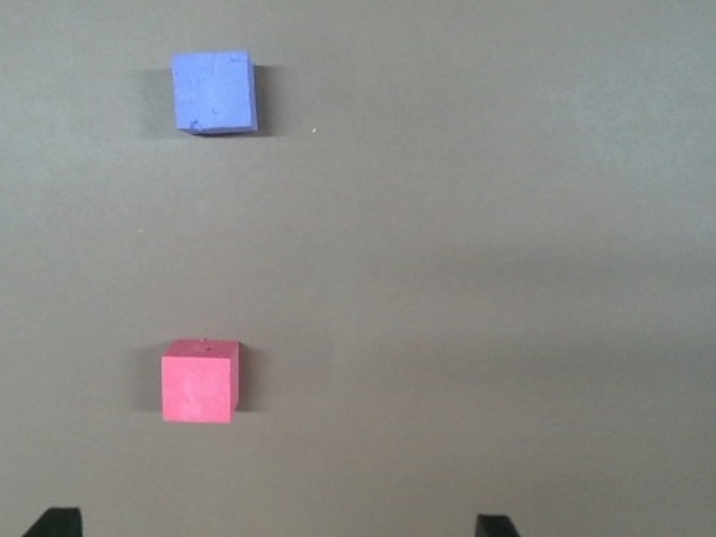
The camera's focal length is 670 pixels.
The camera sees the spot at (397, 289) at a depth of 62 cm.
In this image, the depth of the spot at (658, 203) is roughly 63 cm.
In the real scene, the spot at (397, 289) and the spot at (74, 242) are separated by 30 cm, point to point.
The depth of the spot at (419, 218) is 62 cm.
